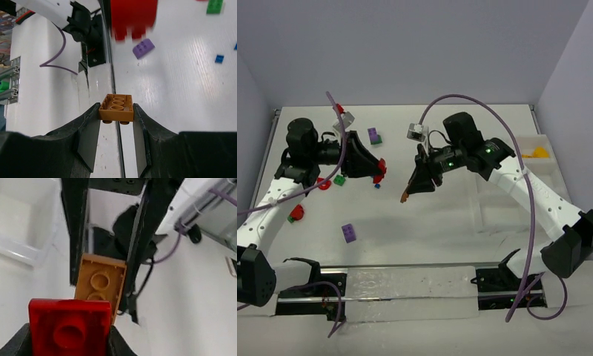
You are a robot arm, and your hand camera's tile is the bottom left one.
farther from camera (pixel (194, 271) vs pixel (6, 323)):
Pixel (194, 271).
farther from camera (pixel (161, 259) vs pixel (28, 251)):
Pixel (161, 259).
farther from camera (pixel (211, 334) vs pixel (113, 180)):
Pixel (211, 334).
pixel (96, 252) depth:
676 mm.
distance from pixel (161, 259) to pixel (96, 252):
203 mm.
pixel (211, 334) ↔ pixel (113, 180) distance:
607 mm.
